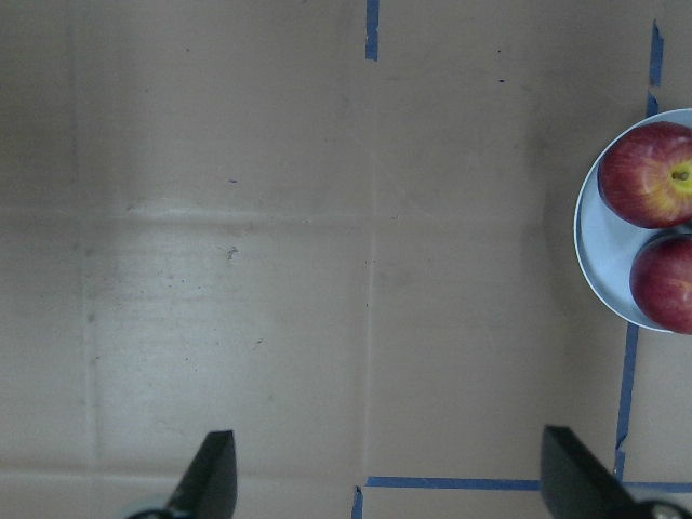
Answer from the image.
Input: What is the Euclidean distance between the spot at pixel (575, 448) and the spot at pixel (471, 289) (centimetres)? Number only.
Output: 31.0
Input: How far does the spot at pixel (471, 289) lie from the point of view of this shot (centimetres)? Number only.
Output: 43.5
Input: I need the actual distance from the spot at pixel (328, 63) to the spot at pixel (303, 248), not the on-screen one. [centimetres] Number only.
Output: 15.4
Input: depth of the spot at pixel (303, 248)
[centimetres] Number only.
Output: 43.1
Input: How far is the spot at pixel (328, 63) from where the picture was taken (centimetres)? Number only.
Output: 41.0
